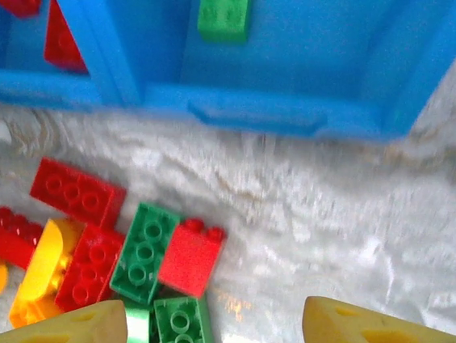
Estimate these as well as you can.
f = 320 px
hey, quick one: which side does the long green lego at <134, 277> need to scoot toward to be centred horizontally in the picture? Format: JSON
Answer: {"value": "right"}
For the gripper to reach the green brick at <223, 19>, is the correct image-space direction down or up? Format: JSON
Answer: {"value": "up"}
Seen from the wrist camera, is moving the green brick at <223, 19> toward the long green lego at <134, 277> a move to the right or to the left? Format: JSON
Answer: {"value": "left"}
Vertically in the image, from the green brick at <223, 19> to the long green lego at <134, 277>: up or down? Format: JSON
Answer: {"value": "down"}
